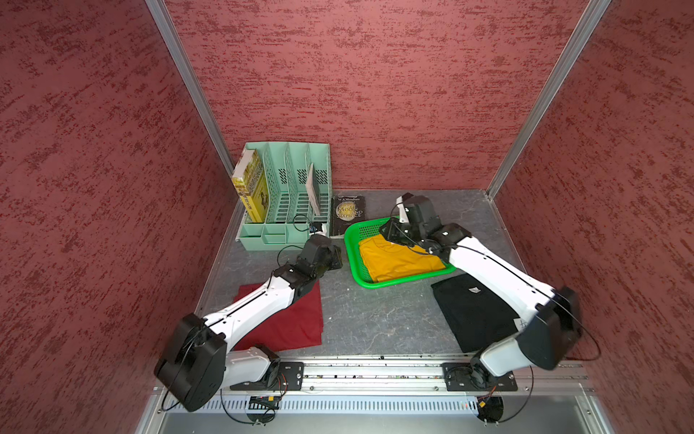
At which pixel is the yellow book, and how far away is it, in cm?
(249, 182), 94.8 cm
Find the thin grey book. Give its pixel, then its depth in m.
(312, 184), 1.000 m
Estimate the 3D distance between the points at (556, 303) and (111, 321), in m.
0.915
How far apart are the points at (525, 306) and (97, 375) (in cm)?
88.4
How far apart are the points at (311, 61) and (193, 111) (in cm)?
44.9
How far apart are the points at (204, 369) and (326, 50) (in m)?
0.855
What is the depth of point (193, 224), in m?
0.901
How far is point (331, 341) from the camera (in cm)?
81.8
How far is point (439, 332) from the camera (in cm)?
84.0
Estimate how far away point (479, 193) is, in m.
1.237
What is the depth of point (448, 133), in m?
1.034
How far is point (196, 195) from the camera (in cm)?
92.4
